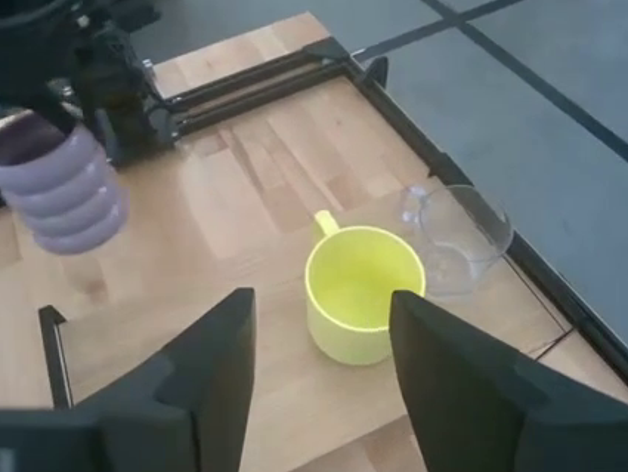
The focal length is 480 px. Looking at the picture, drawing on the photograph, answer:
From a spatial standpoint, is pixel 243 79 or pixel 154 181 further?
pixel 243 79

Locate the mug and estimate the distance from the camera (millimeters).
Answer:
(58, 190), 372 millimeters

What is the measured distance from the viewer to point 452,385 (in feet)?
0.254

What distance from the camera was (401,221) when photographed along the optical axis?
0.493 metres

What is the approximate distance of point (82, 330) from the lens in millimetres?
426

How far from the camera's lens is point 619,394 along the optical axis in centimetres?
54.0

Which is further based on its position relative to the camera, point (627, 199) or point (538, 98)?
point (538, 98)

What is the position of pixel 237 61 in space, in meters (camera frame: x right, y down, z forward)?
(-0.138, -0.311, 0.850)

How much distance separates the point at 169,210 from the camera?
67.6 centimetres

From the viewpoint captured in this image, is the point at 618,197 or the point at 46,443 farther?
the point at 618,197

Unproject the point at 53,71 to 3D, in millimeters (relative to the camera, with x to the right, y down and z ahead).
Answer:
(-175, -110, 311)

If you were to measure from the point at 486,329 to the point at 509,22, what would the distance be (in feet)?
7.285

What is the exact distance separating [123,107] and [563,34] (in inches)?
85.26

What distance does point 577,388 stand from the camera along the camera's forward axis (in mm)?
66

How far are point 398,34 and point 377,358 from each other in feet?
6.874

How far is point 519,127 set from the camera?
6.219 ft

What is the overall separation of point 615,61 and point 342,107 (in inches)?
73.60

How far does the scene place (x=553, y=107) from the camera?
6.427 ft
